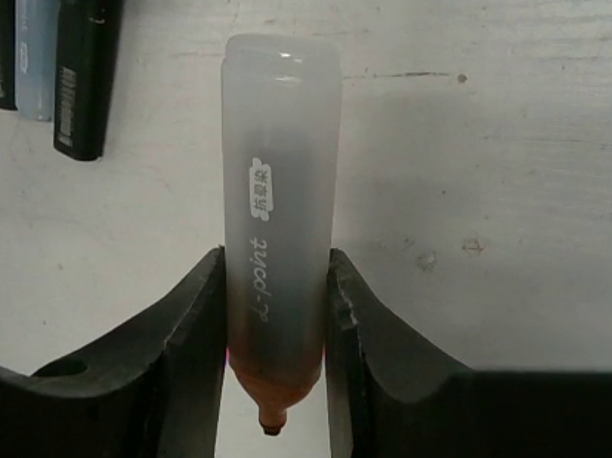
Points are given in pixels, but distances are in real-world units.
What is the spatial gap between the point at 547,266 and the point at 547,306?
0.01 metres

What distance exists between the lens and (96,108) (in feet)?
0.77

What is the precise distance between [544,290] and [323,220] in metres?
0.07

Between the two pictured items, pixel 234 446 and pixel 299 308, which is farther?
pixel 234 446

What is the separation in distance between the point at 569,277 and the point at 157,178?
157 millimetres

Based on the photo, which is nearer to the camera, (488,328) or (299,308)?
(299,308)

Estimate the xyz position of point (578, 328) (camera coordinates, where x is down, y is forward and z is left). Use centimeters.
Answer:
(2.7, 15.9, -7.4)

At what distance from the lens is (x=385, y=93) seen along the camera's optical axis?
0.17 metres

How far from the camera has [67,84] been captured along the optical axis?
23.3cm

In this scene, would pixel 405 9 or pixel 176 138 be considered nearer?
pixel 405 9

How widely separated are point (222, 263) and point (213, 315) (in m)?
0.02

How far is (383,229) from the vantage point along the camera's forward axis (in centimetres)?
18.4

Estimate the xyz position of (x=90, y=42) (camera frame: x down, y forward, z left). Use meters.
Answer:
(-0.073, 0.223, 0.084)

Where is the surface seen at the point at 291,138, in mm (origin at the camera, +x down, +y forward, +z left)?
(-18, 112, 3)

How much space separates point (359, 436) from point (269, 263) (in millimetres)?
62

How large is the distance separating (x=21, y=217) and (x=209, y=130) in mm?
138

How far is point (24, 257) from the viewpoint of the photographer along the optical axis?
0.30 meters

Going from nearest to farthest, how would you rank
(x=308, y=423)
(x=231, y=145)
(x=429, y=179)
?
(x=231, y=145) < (x=429, y=179) < (x=308, y=423)

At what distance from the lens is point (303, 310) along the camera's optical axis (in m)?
0.13

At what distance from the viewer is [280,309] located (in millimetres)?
128

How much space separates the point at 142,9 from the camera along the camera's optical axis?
0.22 metres

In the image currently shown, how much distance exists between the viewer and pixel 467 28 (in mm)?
158

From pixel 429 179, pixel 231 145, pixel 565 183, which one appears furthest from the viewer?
pixel 429 179
